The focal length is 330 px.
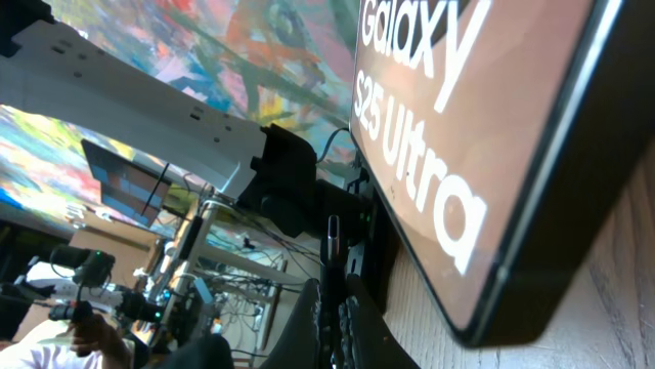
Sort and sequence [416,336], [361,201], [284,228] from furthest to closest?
[361,201], [284,228], [416,336]

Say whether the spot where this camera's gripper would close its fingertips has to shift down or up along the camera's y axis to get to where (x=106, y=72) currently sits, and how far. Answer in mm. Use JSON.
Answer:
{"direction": "up", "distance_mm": 121}

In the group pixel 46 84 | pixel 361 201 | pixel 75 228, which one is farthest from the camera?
pixel 75 228

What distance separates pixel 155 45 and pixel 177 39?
0.102 meters

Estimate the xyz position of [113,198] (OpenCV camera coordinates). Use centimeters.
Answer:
(-126.7, 9.4, 197.7)

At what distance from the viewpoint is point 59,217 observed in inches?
146.92

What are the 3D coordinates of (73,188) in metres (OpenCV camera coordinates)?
(-2.115, 0.045, 2.769)

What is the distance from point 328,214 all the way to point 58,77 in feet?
0.831

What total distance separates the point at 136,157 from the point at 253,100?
0.667m

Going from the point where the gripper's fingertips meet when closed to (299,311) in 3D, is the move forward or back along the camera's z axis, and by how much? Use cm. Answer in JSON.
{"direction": "back", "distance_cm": 2.1}

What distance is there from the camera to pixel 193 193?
173.0cm

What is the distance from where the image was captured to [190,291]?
4.485 feet

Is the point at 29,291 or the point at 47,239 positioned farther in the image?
the point at 47,239

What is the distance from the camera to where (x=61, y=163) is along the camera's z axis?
2326 millimetres

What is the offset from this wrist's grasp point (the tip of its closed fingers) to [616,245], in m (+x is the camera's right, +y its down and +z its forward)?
(0.173, 0.002, 0.099)

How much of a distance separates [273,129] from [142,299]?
123.3 centimetres

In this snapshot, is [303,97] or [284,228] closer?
[284,228]

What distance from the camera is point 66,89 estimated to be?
242 mm

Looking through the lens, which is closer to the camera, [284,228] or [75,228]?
[284,228]

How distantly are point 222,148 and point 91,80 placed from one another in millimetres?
108

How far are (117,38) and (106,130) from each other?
1020 millimetres

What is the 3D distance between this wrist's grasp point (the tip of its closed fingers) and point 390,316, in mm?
258

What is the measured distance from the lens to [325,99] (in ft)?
3.548

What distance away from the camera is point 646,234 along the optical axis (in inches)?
7.27

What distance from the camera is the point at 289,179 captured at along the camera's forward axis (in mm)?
324

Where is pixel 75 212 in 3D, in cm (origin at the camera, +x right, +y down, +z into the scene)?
(-265.8, 31.9, 350.8)

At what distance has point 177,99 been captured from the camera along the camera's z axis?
0.944 ft
